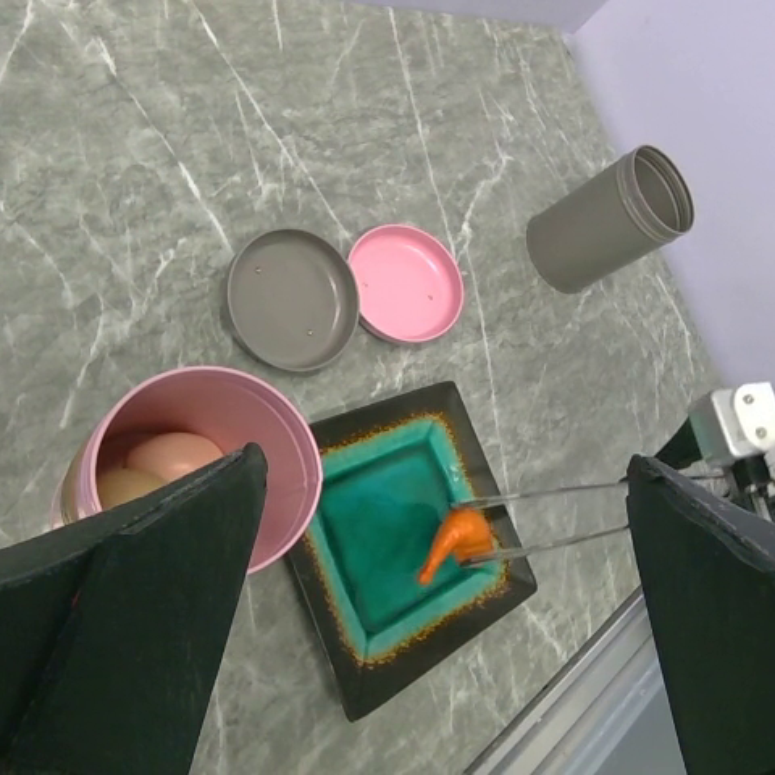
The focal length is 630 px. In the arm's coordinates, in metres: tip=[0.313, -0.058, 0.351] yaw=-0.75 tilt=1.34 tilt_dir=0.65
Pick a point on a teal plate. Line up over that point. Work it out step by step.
Teal plate: pixel (404, 459)
Where the gripper would land: (145, 583)
Error right in the picture ~ 0.180 m
Error up in the picture ~ 0.117 m
Picture right, in the arm's axes = (cos(yaw), sin(yaw)) = (cos(-0.75), sin(-0.75)) = (0.732, -0.682)
Picture up, in the arm's axes = (-sin(yaw), cos(yaw)) = (0.682, 0.732)
Move = error right * picture right + error up * picture up = 0.180 * (0.732, -0.682) + 0.117 * (0.682, 0.732) = (0.212, -0.037) m
New position = tip + move = (0.313, -0.058) + (0.212, -0.037) = (0.525, -0.095) m
Length of the move = sqrt(0.212**2 + (-0.037)**2) = 0.215 m
Lined up before moving (within 0.02 m)? 0.215 >= 0.02, so no
